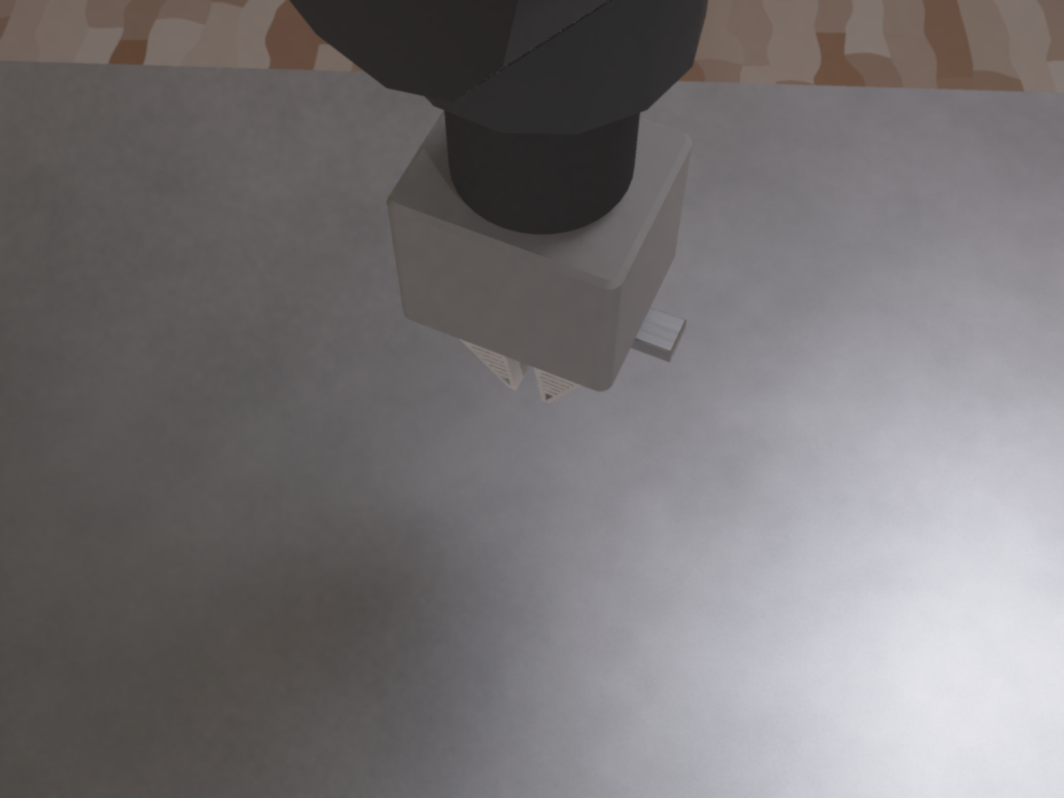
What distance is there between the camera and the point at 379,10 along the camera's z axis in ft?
0.813

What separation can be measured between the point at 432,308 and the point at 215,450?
0.582 ft

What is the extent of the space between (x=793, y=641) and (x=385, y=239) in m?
0.250

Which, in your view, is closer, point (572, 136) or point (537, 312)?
point (572, 136)

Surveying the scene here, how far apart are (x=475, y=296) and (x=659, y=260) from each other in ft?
0.180

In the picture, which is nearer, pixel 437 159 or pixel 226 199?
pixel 437 159

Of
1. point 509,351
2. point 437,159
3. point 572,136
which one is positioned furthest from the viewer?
point 509,351

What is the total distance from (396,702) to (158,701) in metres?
0.083

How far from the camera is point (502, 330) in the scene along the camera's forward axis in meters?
0.379

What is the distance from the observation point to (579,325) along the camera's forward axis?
360 mm

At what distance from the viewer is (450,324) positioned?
389 mm

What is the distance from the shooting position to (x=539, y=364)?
387mm

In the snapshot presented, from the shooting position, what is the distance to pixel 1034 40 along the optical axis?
1968 mm

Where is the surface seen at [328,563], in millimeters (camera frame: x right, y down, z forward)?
(-76, 61, 499)

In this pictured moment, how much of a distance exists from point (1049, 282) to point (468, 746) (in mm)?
324

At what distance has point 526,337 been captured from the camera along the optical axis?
377 millimetres

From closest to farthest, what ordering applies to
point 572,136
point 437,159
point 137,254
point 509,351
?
point 572,136
point 437,159
point 509,351
point 137,254

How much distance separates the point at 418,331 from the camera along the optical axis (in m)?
0.564

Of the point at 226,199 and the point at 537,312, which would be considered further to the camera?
the point at 226,199

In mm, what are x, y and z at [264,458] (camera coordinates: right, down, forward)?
(-105, 24, 526)

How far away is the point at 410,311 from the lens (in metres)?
0.393

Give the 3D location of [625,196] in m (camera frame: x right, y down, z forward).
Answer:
(0.025, -0.054, 0.354)
